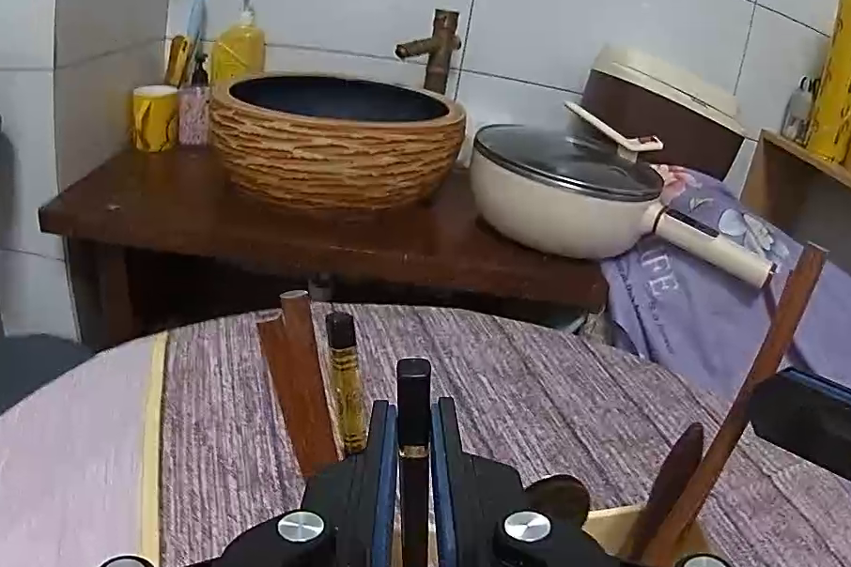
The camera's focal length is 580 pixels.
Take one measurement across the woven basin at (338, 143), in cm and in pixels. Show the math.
Actual size: about 34.2 cm
Edge pixels: (210, 134), (457, 158)
Apparent size = sqrt((457 - 210)^2 + (158 - 134)^2) = 248 px
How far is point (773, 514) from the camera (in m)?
0.38
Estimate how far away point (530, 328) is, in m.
0.60
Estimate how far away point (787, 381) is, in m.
0.12
